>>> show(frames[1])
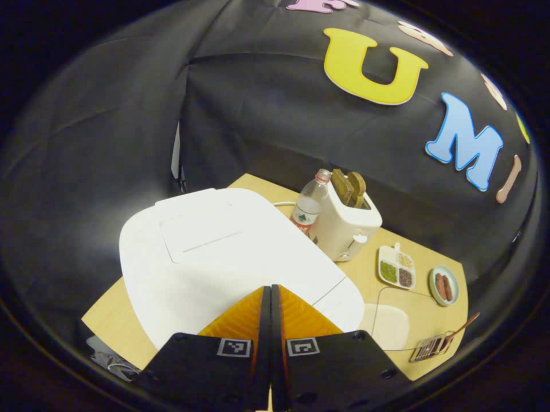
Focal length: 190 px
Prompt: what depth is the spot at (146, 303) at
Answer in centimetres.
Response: 12.2 centimetres

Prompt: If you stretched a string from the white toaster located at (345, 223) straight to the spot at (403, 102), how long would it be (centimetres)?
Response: 47.7 centimetres

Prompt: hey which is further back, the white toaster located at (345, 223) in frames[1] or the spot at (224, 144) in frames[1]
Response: The spot at (224, 144) in frames[1]

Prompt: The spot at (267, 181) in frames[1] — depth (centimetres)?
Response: 75.2 centimetres

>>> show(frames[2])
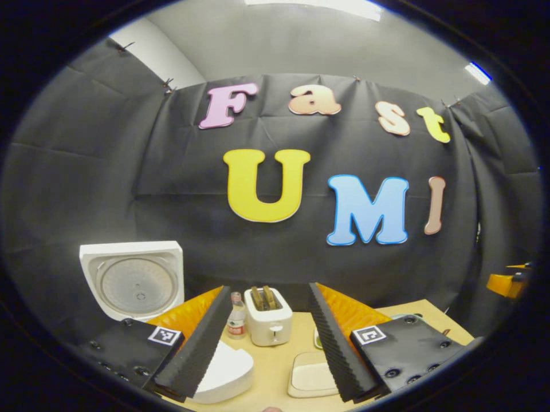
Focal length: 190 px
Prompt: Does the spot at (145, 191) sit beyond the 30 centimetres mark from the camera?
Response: Yes

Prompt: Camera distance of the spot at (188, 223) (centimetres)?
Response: 75.9 centimetres

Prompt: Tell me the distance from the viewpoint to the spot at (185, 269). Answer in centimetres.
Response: 76.6 centimetres

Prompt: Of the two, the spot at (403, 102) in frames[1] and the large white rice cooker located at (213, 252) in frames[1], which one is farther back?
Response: The spot at (403, 102) in frames[1]

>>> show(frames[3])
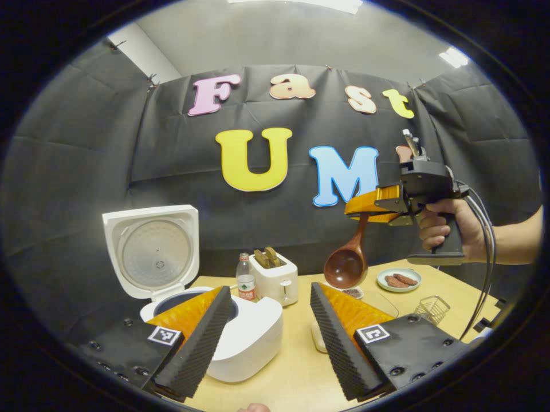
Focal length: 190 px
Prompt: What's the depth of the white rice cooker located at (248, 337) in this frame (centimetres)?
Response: 23.0 centimetres

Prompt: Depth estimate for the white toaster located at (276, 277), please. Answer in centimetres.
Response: 56.7 centimetres

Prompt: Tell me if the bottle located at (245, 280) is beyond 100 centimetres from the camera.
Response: No

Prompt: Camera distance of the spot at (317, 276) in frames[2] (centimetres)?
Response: 71.0 centimetres

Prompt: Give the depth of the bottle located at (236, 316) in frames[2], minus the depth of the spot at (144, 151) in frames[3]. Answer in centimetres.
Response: -27.5 centimetres

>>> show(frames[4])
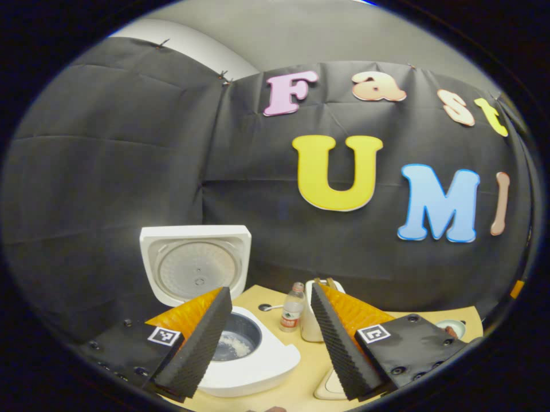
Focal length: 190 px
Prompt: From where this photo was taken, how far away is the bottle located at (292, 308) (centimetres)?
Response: 50.1 centimetres

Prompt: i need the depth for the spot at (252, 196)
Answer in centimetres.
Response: 83.5 centimetres

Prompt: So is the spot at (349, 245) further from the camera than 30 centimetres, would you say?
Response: Yes

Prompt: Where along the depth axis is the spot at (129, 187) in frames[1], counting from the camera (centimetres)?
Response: 55.4 centimetres

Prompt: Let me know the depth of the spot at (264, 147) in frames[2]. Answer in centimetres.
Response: 75.0 centimetres

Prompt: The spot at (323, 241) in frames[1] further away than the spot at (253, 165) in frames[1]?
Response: No

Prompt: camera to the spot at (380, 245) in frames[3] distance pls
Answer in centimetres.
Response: 85.3 centimetres

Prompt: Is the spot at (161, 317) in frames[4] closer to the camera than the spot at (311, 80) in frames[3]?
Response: Yes

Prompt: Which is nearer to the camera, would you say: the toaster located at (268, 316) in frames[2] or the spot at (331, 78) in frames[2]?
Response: The toaster located at (268, 316) in frames[2]

